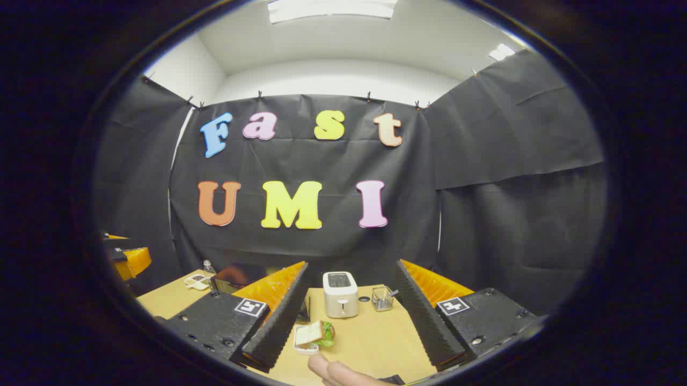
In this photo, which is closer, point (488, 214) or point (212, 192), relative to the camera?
point (488, 214)

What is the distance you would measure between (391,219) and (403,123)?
76.3 cm

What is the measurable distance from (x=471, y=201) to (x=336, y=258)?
0.829 m

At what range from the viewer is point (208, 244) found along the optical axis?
75.7 cm

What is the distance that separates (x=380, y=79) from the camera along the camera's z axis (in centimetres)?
122.1

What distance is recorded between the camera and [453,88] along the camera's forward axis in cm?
74.5

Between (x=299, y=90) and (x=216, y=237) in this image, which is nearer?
(x=216, y=237)

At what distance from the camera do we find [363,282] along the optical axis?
0.923 m

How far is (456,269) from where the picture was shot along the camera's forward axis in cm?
76.4

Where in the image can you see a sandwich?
(315, 334)

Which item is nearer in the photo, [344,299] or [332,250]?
[344,299]

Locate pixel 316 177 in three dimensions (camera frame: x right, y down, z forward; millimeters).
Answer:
(-169, -124, 991)

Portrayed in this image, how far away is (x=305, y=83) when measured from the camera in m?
1.101

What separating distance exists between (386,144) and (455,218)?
673mm

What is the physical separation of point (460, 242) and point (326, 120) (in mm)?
1177

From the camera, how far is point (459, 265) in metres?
0.750

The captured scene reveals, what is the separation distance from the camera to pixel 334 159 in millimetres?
1017

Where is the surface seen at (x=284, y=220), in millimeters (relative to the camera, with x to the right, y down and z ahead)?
(-347, 151, 929)
